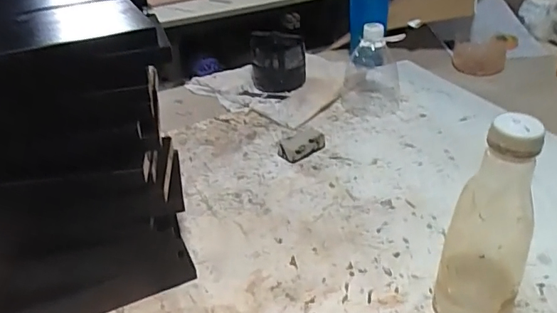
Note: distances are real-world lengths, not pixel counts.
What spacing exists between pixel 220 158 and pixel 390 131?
0.285 meters

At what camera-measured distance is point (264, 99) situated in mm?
903

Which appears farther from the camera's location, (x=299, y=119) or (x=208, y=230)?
(x=299, y=119)

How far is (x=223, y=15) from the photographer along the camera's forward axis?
158.6cm

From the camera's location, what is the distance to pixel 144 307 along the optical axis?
52.4cm

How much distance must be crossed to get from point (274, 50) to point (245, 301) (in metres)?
0.560

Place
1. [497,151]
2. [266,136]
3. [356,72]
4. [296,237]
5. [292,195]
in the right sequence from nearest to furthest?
[497,151]
[296,237]
[292,195]
[266,136]
[356,72]

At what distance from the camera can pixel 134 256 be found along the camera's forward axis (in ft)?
1.627

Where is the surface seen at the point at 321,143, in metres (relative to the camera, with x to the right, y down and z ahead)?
(0.070, -0.021, 0.754)

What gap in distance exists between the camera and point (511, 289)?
1.392 ft

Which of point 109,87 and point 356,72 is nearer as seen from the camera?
point 109,87

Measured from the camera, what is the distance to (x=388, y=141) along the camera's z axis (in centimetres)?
76.8

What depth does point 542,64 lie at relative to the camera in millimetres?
939

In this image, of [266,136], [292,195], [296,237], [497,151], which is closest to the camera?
[497,151]

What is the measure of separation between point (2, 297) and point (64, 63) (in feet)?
0.772

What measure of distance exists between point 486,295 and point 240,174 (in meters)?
0.391

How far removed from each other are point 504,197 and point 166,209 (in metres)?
0.313

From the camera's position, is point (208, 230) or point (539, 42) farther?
point (539, 42)

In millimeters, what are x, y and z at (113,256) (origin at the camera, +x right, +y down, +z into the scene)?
(-164, 99, 487)

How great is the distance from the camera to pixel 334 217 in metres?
0.627

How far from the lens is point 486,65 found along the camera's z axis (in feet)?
3.109

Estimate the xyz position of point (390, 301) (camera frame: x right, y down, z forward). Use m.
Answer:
(0.121, 0.156, 0.510)

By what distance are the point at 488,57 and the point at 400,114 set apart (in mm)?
276
